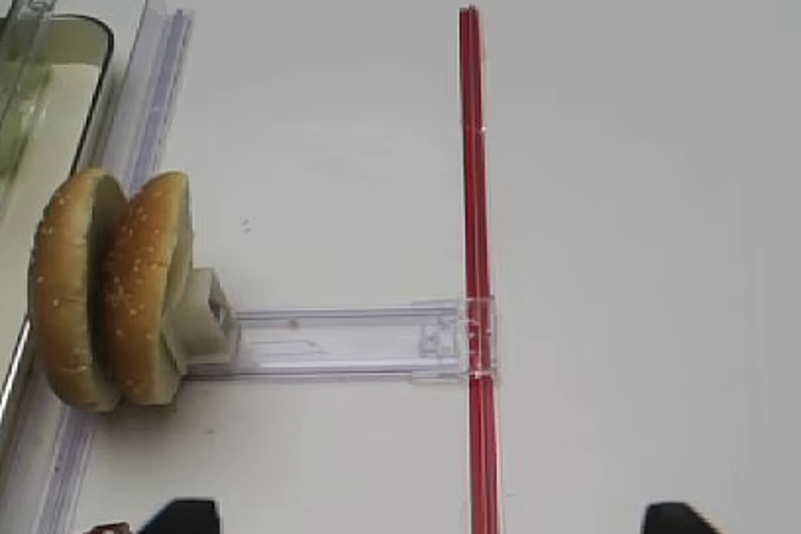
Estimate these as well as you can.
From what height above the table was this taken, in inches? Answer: Approximately 13.3 in.
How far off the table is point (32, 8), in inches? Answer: Approximately 1.6 in.
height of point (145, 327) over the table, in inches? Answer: Approximately 2.7 in.
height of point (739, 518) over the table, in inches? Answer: Approximately 0.0 in.
